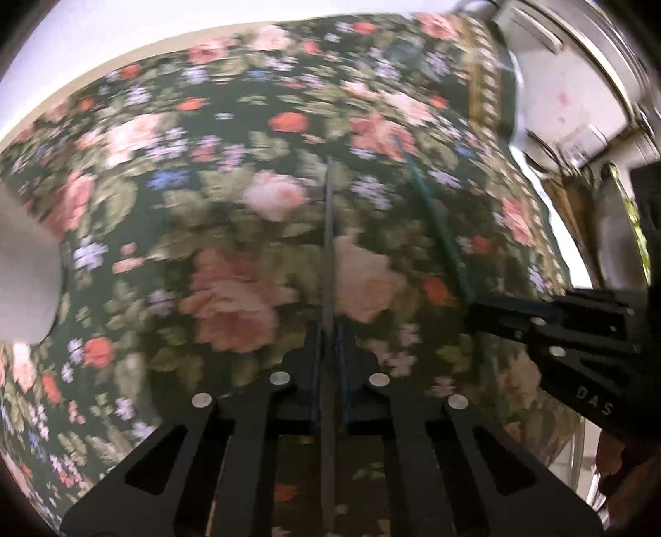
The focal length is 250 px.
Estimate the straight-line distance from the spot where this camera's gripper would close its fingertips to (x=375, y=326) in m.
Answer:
0.025

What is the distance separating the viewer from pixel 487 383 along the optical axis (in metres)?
0.138

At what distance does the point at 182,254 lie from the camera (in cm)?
12.3

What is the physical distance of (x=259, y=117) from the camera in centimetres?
16.4

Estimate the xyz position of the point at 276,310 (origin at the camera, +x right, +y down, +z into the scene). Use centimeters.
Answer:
(-2.8, 2.2, 12.7)

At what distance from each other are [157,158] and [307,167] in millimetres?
109

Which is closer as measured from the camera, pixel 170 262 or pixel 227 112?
pixel 170 262

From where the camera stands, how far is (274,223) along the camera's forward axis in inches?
5.55

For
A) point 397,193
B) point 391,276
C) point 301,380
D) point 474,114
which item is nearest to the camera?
point 301,380

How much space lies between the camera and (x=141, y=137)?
0.136 metres

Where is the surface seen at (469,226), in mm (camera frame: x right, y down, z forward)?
(104, -30, 169)

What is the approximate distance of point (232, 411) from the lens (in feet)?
0.210

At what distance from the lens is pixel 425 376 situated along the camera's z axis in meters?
0.131

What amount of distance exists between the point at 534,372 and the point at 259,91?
34.1 cm

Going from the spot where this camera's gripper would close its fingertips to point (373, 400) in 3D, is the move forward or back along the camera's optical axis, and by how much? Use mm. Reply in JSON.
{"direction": "back", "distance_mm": 60}

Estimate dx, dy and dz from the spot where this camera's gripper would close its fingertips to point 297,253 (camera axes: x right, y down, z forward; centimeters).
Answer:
(-1.8, -4.2, 0.8)

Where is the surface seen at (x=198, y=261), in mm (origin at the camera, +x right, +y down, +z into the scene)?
(-72, -3, 124)

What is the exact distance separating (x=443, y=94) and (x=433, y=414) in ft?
1.013

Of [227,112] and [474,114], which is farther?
[474,114]

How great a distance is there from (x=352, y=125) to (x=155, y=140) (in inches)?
6.13

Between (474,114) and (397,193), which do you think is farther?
(474,114)

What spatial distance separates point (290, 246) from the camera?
139 millimetres

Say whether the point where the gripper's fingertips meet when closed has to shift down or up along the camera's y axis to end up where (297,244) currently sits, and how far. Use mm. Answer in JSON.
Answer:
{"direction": "up", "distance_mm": 47}

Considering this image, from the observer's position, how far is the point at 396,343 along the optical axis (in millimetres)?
134

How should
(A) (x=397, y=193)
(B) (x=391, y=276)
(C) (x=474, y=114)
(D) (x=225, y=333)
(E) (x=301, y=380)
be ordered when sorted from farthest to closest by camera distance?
(C) (x=474, y=114) → (A) (x=397, y=193) → (B) (x=391, y=276) → (D) (x=225, y=333) → (E) (x=301, y=380)

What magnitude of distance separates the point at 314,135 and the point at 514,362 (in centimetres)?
23.2

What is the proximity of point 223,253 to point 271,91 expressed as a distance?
15.2cm
